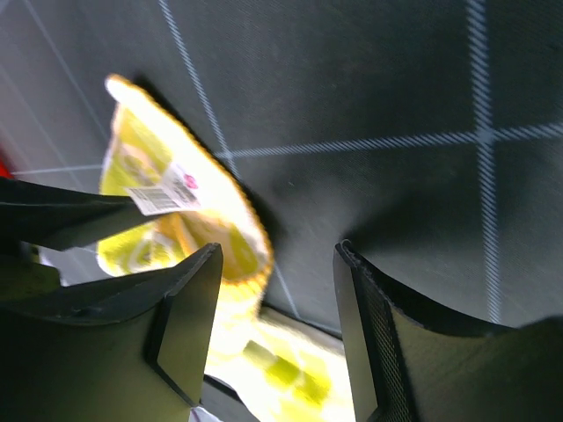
Camera-to-spot at pixel x=362, y=304 range? Measure in cm.
Around 10.1 cm.
So how far away from us is the spot at pixel x=113, y=54 in this picture? Measure in cm.
Around 16.8 cm.
Estimate the camera's range to the spot at pixel x=434, y=244. Measure in cm.
Around 12.1 cm.
What's the range from the camera to the spot at pixel x=130, y=389? Measure in cm.
Around 6.7 cm.
How far would I have to move to get from the spot at pixel x=467, y=25 to the spot at pixel x=373, y=28 in a straight line? Measure in cm.
Around 2.3 cm.
Which one is more in the foreground, the spot at pixel x=161, y=86 or the spot at pixel x=373, y=28?
The spot at pixel x=373, y=28.
